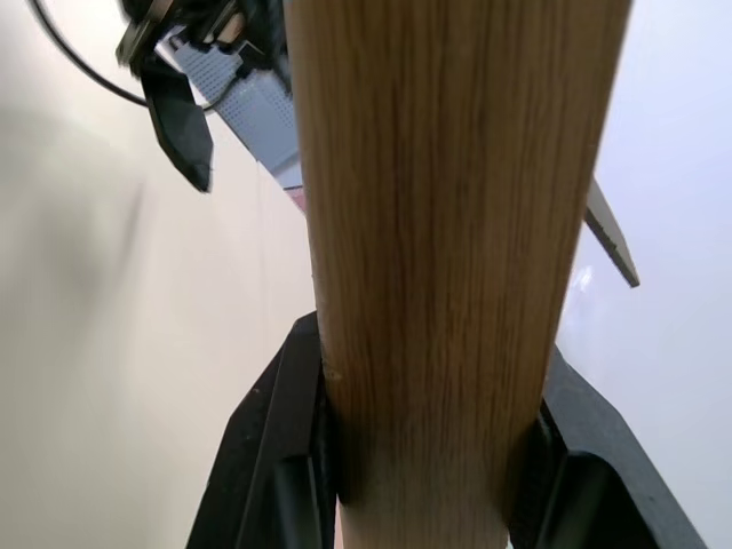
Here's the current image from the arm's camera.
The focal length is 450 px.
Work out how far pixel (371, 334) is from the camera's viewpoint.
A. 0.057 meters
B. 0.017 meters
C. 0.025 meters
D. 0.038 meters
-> A.
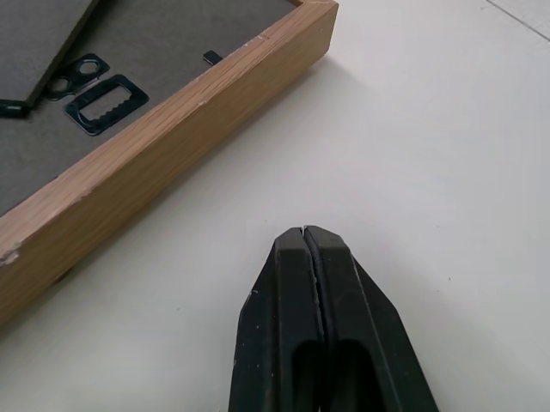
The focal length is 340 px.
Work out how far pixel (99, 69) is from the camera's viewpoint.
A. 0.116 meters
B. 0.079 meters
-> A.
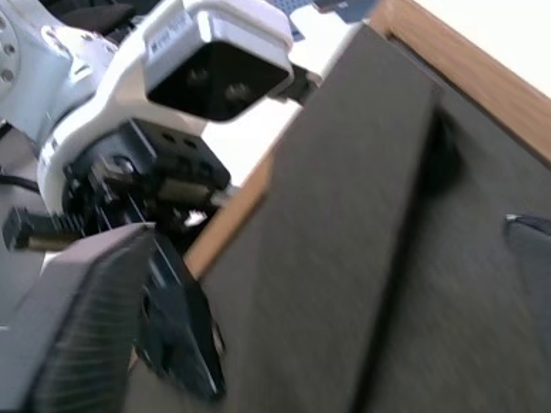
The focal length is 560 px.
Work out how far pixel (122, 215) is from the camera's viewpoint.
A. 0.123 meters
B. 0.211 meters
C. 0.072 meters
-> B.
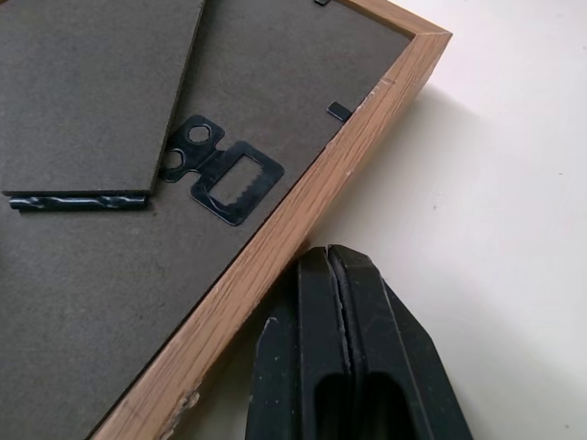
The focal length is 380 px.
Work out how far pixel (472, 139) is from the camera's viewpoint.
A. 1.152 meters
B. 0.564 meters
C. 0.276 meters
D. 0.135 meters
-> D.
